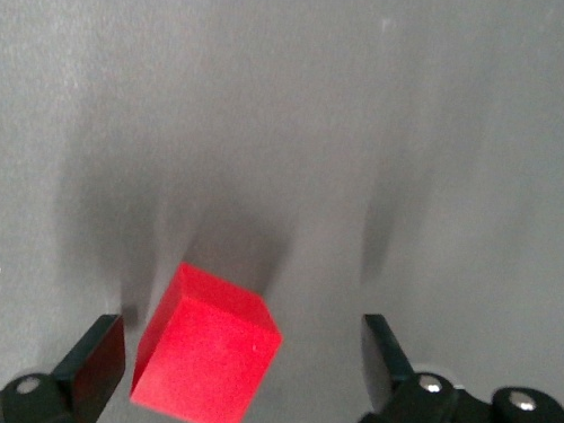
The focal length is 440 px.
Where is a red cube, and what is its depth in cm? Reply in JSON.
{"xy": [206, 349], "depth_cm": 12.5}
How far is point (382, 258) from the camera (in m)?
0.174
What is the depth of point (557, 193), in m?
0.187
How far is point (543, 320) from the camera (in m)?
0.192
